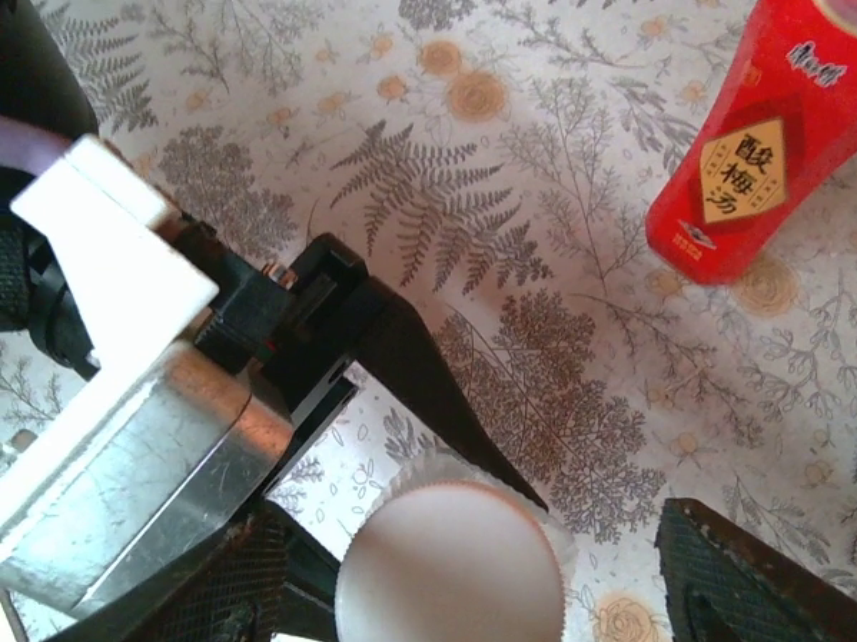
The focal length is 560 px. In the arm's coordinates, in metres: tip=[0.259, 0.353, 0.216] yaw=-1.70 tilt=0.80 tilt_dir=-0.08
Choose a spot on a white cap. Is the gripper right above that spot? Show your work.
White cap: at (447, 584)
Going straight down, the gripper lands at: (471, 530)
Error right in the picture ≈ -0.004 m
Error up in the picture ≈ -0.009 m
Picture right, in the arm's axes = (cos(yaw), sin(yaw)) = (cos(-1.70), sin(-1.70)) = (-0.129, -0.992)
Picture up, in the arm's axes = (-sin(yaw), cos(yaw)) = (0.992, -0.129)
Move = error right · picture right + error up · picture up = -0.004 · (-0.129, -0.992) + (-0.009) · (0.992, -0.129) = (-0.008, 0.005) m
Goal = tip + move = (0.259, 0.353) + (-0.008, 0.005) = (0.251, 0.358) m
Distance to move = √((-0.008)² + 0.005²) = 0.009 m
Lined up (within 0.02 m)? 0.009 < 0.02, so yes
